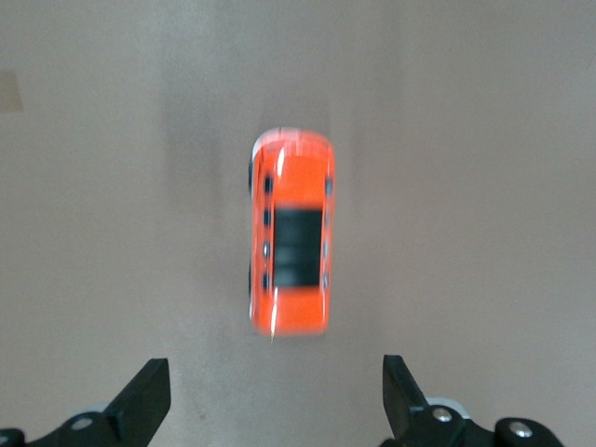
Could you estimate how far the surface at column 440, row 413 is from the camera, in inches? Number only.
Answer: 4
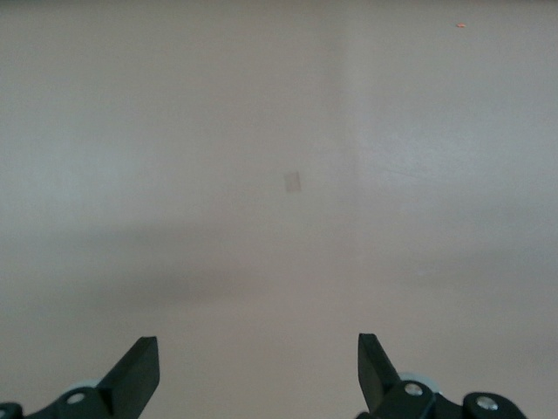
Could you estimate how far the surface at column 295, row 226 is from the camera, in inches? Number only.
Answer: 20
